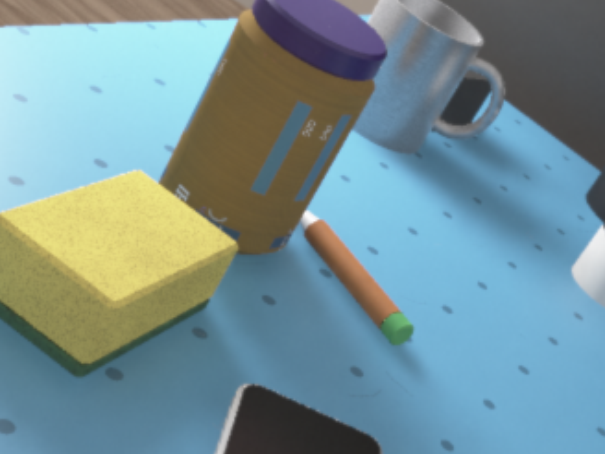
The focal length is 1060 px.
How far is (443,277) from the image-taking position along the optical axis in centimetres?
63.3

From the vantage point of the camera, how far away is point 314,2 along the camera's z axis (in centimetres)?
52.1

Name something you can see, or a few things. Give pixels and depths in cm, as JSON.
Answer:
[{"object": "jar", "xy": [275, 115], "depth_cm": 50.1}]

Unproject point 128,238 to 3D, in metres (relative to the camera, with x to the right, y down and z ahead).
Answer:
(-0.068, 0.005, 0.442)

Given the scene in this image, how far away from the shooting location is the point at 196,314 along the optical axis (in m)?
0.488

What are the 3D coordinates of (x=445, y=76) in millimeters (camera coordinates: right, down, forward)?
(98, -104, 733)

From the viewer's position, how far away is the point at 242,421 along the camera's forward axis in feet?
1.401

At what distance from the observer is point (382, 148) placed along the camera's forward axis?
0.754 metres

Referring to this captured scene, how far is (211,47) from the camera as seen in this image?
755 mm

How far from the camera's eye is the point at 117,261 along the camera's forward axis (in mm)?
426

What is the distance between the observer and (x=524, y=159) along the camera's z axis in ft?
2.909
